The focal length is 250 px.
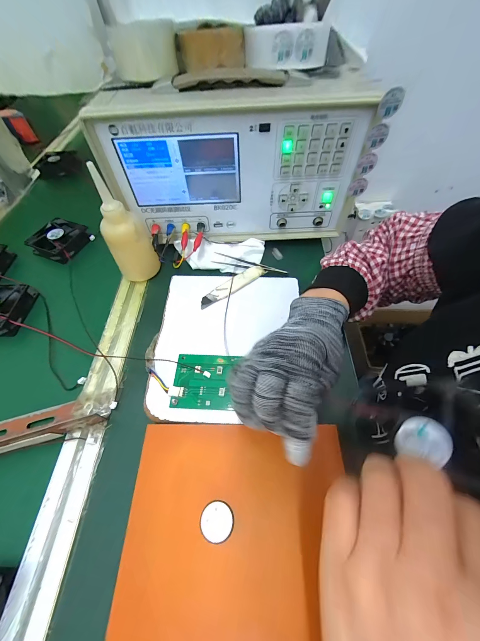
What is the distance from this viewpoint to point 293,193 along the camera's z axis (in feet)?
1.189

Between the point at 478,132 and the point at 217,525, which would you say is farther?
the point at 478,132

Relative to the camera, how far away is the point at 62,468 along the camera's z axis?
0.265m

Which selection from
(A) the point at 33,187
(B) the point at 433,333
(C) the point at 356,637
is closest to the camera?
(C) the point at 356,637

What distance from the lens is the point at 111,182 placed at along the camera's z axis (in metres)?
0.344

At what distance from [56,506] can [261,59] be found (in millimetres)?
572

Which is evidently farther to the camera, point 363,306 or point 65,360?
point 65,360

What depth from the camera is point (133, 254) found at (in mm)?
367

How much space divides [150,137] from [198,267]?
17.8cm

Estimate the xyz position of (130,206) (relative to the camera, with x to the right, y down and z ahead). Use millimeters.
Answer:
(-168, -174, 377)

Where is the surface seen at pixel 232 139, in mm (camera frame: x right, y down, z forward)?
(-9, -226, 307)

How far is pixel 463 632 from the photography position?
0.089 m

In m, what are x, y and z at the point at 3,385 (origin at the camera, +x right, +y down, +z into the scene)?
(-0.343, 0.094, 0.356)

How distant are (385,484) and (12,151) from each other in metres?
0.853

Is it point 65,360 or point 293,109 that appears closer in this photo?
point 293,109

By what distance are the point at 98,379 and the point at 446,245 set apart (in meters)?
0.440

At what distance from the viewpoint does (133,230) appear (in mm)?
348

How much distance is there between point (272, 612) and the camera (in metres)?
0.191

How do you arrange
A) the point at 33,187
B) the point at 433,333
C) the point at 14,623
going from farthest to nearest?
the point at 433,333 → the point at 33,187 → the point at 14,623

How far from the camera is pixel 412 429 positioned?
167 mm

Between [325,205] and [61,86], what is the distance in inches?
19.39

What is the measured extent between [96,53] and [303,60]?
319 mm

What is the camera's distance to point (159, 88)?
12.09 inches
